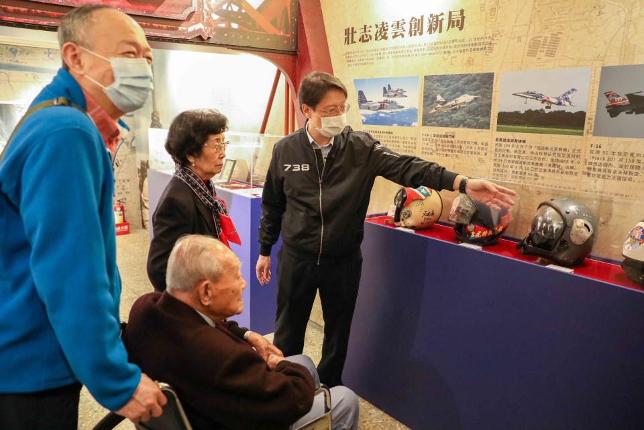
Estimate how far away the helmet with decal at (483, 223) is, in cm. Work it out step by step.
Opposite edges: (450, 209), (506, 229)
Real size ≈ 30.4 cm
Size in pixels = √((506 − 450)² + (229 − 209)²) = 59 px
Focal length ≈ 460 px
Depth = focal length × real size ÷ size in pixels = 460 × 30.4 ÷ 59 = 237.0 cm
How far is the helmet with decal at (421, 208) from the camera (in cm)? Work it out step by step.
Opposite edges: (394, 207), (443, 207)
Real size ≈ 28.0 cm
Size in pixels = 443 − 394 = 49 px
Depth = focal length × real size ÷ size in pixels = 460 × 28.0 ÷ 49 = 262.9 cm
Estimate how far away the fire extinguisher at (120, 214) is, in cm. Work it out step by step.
Opposite edges: (118, 202), (120, 223)
Real size ≈ 31.0 cm
Size in pixels = √((120 − 118)² + (223 − 202)²) = 21 px
Depth = focal length × real size ÷ size in pixels = 460 × 31.0 ÷ 21 = 679.0 cm
